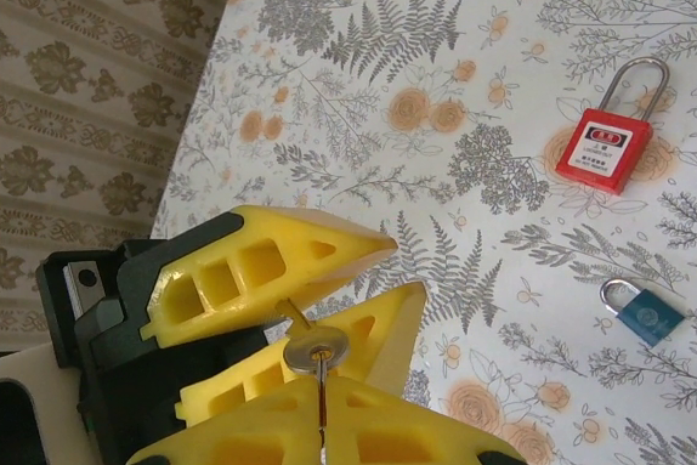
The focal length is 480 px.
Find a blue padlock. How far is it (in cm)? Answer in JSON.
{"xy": [649, 315], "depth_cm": 27.1}
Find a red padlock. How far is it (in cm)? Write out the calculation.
Position in the image: (604, 147)
Edges: (586, 184), (652, 56)
Apparent size = √((652 − 586)² + (184 − 56)²) = 144 px
Physical size ≈ 9.0 cm
Depth = focal length × physical size ÷ apparent size = 480 × 9.0 ÷ 144 = 30.0 cm
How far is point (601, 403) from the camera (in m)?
0.288
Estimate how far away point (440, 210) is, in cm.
38.5
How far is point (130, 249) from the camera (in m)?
0.160
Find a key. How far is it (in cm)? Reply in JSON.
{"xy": [315, 353], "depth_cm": 10.6}
